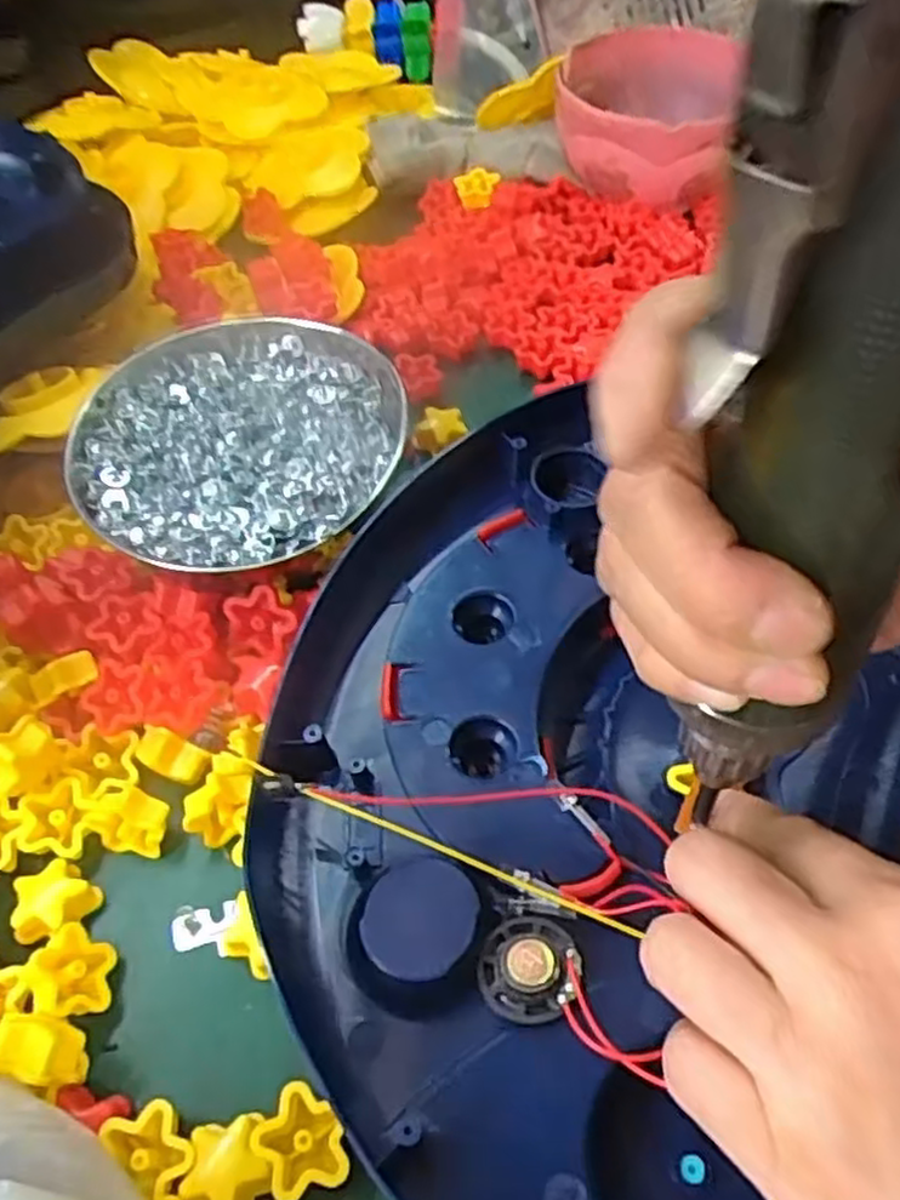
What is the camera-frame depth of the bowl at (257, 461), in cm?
34.8
